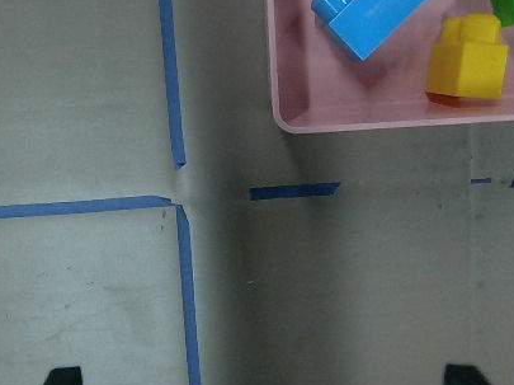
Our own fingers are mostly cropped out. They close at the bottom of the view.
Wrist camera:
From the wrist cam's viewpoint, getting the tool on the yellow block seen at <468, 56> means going up.
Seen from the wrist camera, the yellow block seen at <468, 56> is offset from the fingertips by 15.7 centimeters to the right.
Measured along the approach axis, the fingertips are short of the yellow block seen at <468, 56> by 26.0 centimeters.
